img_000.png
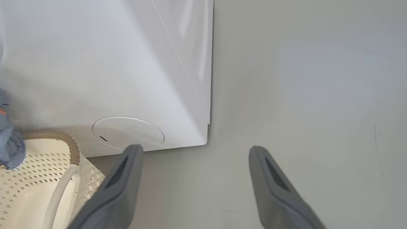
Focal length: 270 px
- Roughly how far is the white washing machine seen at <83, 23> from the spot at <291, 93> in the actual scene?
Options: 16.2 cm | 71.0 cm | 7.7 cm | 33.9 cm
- 33.9 cm
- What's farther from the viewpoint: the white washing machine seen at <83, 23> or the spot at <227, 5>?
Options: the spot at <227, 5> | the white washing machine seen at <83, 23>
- the spot at <227, 5>
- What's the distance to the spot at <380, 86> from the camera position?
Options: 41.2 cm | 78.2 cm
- 41.2 cm
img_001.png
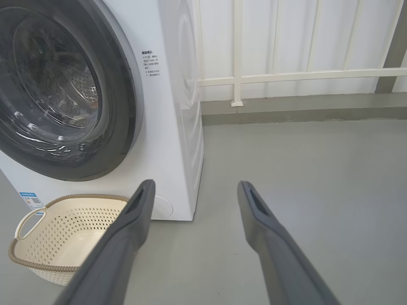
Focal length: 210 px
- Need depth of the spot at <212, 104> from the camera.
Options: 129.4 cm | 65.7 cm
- 129.4 cm
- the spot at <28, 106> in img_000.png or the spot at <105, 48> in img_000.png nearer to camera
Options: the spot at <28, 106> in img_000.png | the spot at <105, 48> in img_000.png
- the spot at <105, 48> in img_000.png
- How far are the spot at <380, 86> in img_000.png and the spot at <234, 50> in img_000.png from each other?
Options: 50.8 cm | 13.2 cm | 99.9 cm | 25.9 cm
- 25.9 cm
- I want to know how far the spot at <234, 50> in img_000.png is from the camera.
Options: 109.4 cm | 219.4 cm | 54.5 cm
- 54.5 cm
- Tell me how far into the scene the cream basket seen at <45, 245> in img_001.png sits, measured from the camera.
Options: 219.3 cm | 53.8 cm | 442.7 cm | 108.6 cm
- 53.8 cm
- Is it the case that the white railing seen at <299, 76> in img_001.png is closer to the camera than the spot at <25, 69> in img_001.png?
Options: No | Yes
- No
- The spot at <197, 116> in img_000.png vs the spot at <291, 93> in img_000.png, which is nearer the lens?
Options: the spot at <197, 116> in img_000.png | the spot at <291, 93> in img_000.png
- the spot at <197, 116> in img_000.png
